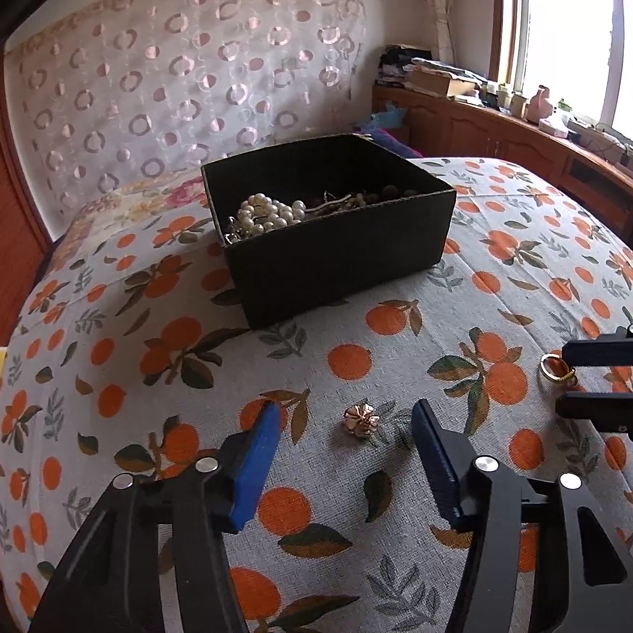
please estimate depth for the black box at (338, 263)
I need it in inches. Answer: 5.8 in.
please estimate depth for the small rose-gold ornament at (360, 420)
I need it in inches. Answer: 4.9 in.
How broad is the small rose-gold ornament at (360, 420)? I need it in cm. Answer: 1.5 cm.
